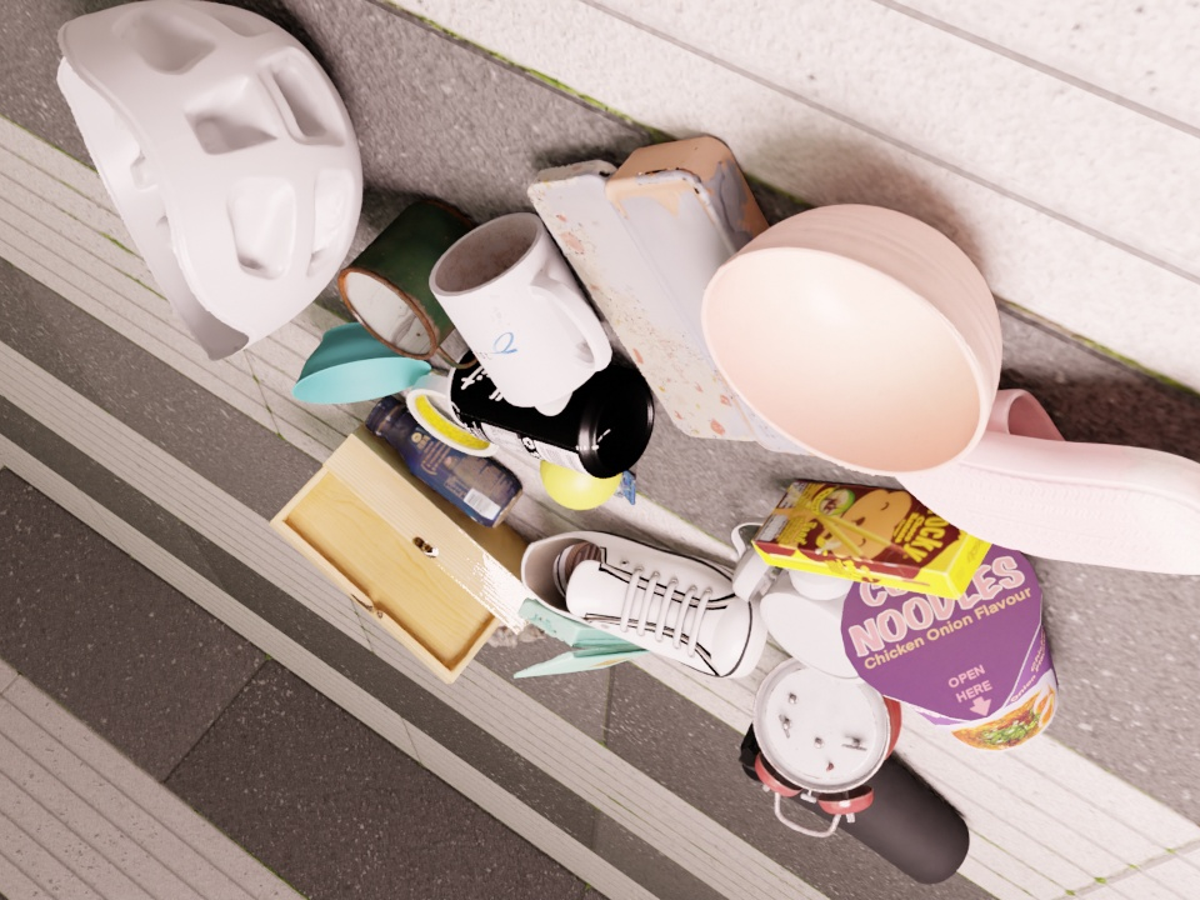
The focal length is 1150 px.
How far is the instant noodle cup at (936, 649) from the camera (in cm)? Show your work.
Edge pixels: (843, 649), (1050, 649)
Actual size ≈ 13.1 cm
Size in pixels = 1050 − 843 = 207 px
Distance from the camera = focal length × actual size ÷ size in pixels = 1150 × 13.1 ÷ 207 = 72.8 cm
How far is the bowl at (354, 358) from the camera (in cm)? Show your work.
Edge pixels: (301, 370), (432, 370)
Actual size ≈ 11.4 cm
Size in pixels = 432 − 301 = 131 px
Distance from the camera = focal length × actual size ÷ size in pixels = 1150 × 11.4 ÷ 131 = 100.1 cm
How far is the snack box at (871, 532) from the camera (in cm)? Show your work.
Edge pixels: (768, 516), (986, 555)
Actual size ≈ 14.1 cm
Size in pixels = √((986 − 768)² + (555 − 516)²) = 221 px
Distance from the camera = focal length × actual size ÷ size in pixels = 1150 × 14.1 ÷ 221 = 73.4 cm
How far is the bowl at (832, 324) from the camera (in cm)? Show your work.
Edge pixels: (703, 336), (1000, 336)
Actual size ≈ 14.7 cm
Size in pixels = 1000 − 703 = 297 px
Distance from the camera = focal length × actual size ÷ size in pixels = 1150 × 14.7 ÷ 297 = 56.9 cm
